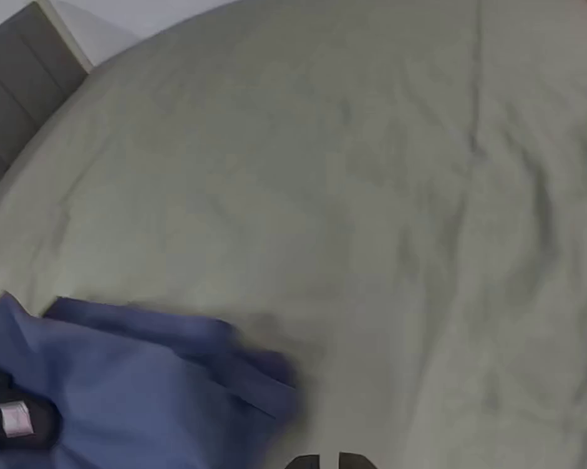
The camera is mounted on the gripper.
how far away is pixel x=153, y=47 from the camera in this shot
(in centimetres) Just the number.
84.3
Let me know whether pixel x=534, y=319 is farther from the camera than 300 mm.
no
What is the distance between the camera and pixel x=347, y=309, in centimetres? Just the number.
20.3
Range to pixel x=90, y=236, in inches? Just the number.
13.9
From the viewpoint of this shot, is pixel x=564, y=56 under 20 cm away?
no
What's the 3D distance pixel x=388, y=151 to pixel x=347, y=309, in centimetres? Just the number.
14.2
